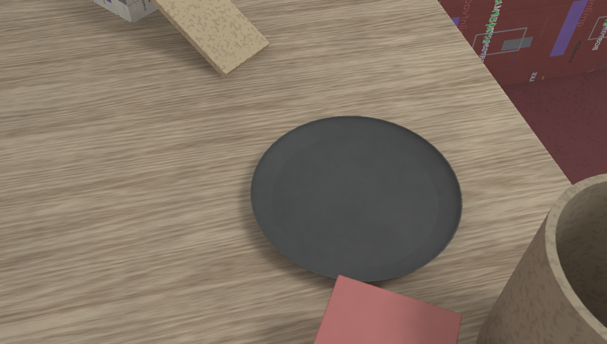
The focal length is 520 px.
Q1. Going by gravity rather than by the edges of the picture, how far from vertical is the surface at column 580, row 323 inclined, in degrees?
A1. 0°

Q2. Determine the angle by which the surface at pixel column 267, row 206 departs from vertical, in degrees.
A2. 69°

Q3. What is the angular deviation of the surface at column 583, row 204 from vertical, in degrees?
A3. 0°

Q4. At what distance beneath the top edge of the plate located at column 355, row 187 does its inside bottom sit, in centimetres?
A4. 0.9 centimetres

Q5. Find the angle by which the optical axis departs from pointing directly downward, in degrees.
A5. 41°

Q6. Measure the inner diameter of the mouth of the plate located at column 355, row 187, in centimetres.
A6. 15.6 centimetres

